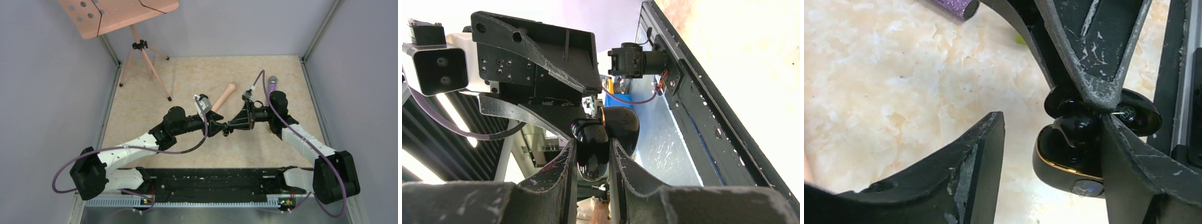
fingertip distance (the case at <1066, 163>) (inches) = 0.7
